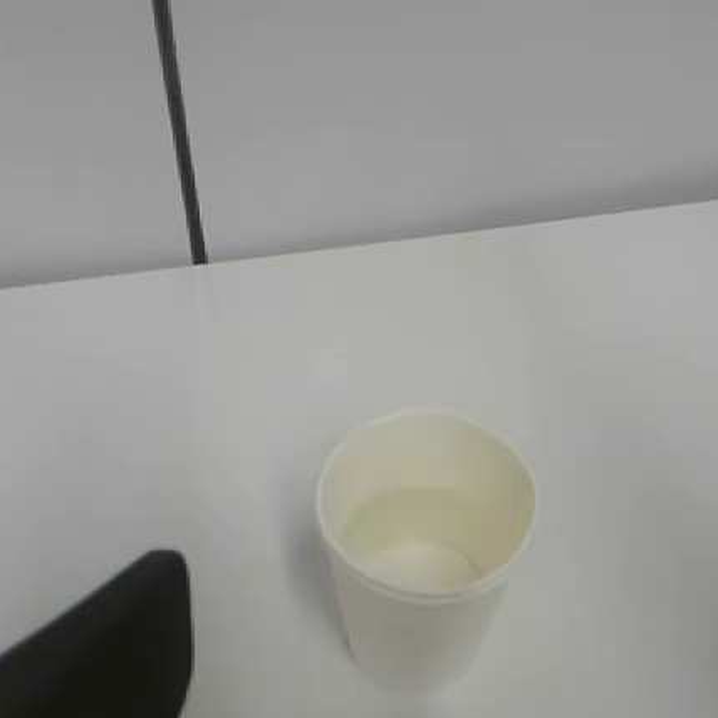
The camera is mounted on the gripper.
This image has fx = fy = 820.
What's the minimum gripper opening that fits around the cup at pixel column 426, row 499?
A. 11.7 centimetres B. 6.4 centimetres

B

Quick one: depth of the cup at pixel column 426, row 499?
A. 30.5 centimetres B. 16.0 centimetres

A

